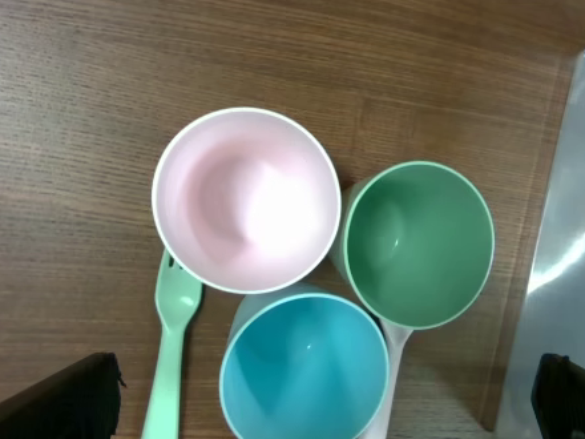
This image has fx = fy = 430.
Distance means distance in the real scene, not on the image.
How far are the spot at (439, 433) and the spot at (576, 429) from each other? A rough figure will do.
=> 25 cm or so.
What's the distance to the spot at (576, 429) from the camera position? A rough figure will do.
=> It's about 8 cm away.
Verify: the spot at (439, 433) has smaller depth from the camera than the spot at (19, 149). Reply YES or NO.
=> NO
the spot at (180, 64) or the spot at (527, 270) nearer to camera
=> That's the spot at (180, 64).
